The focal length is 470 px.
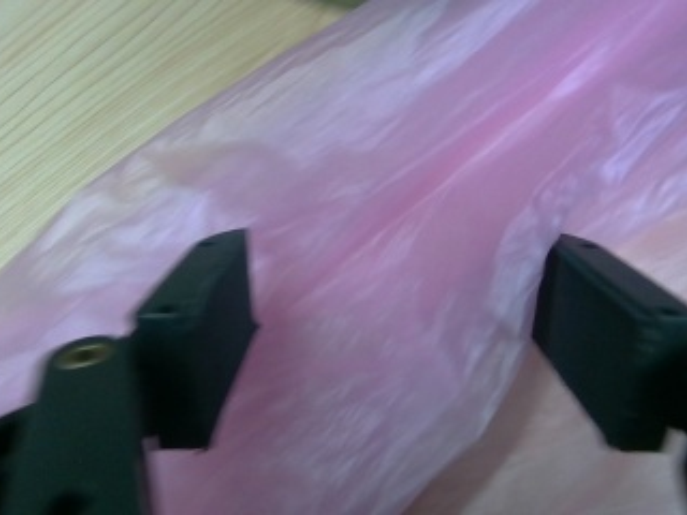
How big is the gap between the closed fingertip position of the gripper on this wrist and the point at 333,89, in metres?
0.047

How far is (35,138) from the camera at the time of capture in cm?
13.9

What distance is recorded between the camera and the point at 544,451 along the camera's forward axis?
0.100 m

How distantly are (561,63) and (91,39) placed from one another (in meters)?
0.142

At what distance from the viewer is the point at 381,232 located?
10.1 cm

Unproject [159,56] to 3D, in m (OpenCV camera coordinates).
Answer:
(-0.057, -0.063, 0.146)

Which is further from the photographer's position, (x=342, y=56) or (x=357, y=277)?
(x=342, y=56)

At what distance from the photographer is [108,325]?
0.100m

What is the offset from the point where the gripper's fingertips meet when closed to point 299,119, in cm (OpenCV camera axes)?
(-2.3, -3.5, 0.2)

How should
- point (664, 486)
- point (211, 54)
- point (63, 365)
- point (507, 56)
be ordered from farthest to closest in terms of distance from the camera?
point (211, 54) > point (507, 56) > point (664, 486) > point (63, 365)

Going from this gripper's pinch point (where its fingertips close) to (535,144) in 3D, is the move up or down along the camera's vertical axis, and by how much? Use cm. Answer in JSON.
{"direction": "up", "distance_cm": 2.8}

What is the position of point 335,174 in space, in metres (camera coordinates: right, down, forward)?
(-0.002, -0.019, 0.106)

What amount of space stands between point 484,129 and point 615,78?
34 millimetres

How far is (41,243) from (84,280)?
1.7 cm

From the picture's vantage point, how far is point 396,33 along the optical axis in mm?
123

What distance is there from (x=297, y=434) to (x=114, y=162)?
0.095m

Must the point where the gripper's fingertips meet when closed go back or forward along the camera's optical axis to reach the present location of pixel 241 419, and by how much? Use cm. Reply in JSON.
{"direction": "back", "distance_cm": 2.3}

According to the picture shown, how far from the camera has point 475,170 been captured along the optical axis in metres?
0.104

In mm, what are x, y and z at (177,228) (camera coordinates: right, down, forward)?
(-37, -7, 105)

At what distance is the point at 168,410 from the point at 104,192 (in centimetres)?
6.4

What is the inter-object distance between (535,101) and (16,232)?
14.0 cm

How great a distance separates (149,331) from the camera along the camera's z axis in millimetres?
69

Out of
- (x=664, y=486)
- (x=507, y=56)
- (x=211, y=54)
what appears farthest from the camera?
(x=211, y=54)

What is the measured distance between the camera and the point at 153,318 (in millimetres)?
68

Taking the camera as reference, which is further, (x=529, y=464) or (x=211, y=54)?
(x=211, y=54)

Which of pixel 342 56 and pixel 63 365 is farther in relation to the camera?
pixel 342 56

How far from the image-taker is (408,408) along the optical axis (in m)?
0.087
